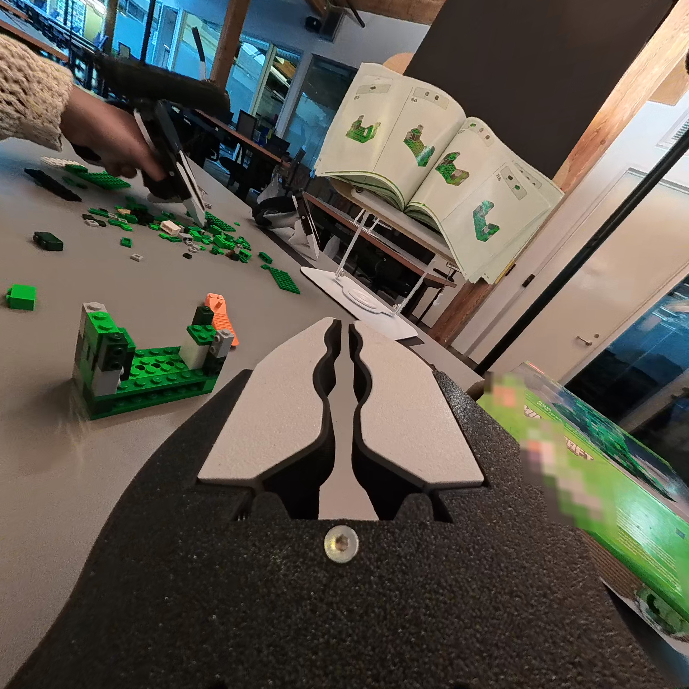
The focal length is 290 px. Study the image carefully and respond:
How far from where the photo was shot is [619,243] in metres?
2.85

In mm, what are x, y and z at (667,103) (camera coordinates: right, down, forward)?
(2828, -2114, 2533)

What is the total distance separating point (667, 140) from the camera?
2.60 m

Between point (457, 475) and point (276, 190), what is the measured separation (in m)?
3.61

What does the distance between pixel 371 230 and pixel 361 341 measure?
6.546ft

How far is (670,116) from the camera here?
2.58m

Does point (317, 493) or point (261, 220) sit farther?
point (261, 220)

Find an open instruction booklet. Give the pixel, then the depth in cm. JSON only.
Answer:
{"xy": [440, 156], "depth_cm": 44.9}

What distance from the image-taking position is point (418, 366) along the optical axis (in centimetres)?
9.7

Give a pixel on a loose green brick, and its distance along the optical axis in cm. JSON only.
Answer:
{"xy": [21, 297], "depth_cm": 17.2}

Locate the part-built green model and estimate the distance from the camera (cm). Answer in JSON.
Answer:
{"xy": [149, 367], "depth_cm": 16.5}

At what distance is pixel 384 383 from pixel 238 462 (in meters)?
0.05

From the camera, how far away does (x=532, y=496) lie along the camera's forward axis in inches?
2.39

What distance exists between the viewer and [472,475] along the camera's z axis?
64mm

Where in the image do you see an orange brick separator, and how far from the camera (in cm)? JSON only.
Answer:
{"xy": [221, 317], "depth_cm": 26.8}

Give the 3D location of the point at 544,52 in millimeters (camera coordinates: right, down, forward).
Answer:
(299, -436, 432)

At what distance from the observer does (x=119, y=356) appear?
13.3 cm

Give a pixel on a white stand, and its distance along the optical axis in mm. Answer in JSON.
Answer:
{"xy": [357, 298], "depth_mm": 531}

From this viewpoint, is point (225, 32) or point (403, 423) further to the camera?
point (225, 32)

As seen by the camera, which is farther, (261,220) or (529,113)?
(261,220)

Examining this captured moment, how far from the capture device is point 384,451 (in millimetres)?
69

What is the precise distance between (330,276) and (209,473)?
0.55m

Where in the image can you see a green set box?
[604, 496]
